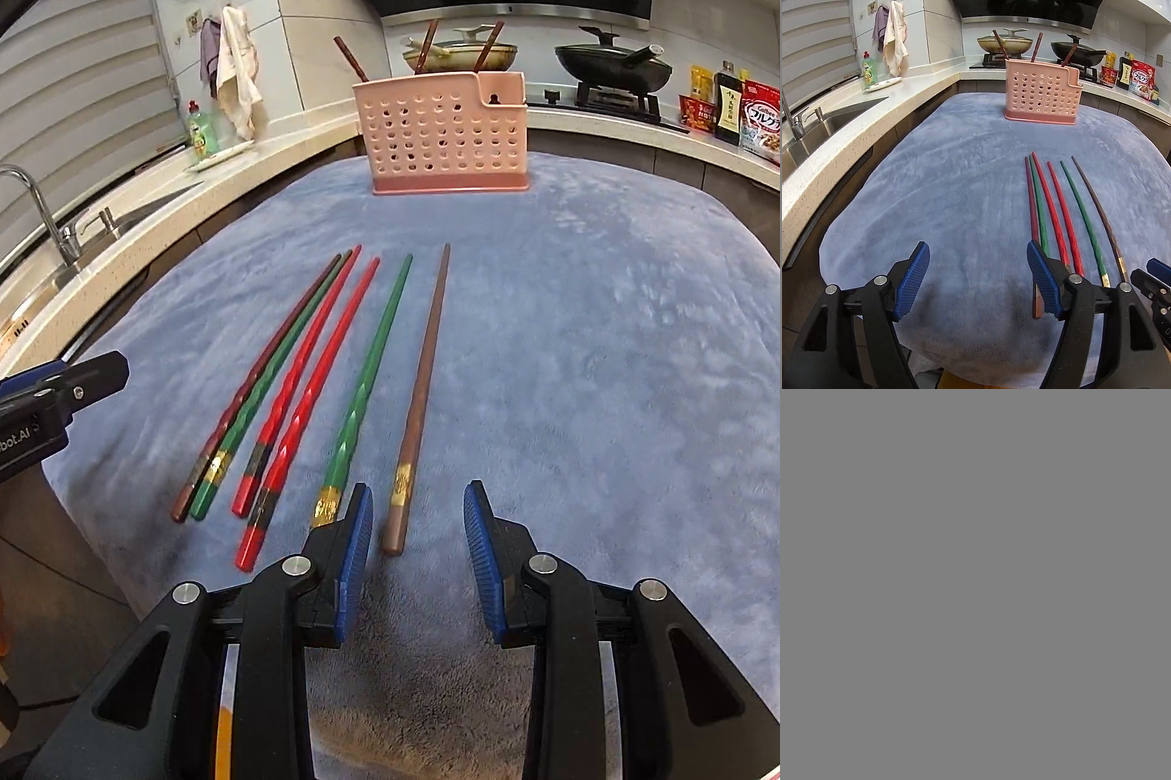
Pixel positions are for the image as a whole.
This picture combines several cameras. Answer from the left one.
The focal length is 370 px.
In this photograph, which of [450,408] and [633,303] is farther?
[633,303]

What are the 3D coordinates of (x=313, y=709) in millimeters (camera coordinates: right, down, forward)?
(-32, 118, 98)

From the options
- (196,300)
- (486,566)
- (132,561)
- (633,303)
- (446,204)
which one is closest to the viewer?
(486,566)

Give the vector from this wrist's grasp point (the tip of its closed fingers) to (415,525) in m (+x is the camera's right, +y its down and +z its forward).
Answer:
(-0.001, 0.014, 0.017)

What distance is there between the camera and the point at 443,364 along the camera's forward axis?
0.20 metres

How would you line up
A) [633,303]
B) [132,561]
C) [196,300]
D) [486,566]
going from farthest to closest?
1. [196,300]
2. [633,303]
3. [132,561]
4. [486,566]

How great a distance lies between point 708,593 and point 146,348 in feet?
1.36

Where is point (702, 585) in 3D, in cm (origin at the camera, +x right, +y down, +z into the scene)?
(12.6, 7.9, 9.5)

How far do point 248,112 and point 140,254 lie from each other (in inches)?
25.62

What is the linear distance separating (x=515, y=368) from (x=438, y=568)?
0.365 feet

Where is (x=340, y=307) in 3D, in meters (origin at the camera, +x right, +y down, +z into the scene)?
(-0.034, -0.057, 0.252)

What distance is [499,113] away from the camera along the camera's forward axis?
0.977ft

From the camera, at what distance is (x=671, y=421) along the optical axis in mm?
148

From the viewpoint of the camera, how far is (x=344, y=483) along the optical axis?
0.529ft

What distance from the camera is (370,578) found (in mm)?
133

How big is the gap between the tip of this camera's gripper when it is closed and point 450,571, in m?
0.03

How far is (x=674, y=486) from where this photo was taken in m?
0.13

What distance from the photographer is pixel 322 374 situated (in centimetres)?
20.8

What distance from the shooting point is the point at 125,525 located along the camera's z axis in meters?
0.17

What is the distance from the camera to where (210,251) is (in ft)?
1.30

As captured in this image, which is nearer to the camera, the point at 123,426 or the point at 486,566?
the point at 486,566

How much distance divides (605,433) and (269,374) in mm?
187

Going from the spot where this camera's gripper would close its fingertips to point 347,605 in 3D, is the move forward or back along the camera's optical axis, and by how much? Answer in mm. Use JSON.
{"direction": "back", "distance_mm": 57}

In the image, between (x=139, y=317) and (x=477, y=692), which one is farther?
(x=139, y=317)

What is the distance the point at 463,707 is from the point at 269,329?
24.6 cm

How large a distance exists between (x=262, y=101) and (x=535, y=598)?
1091mm

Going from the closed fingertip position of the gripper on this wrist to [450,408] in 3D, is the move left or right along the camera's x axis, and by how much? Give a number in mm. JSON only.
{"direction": "right", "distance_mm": 19}
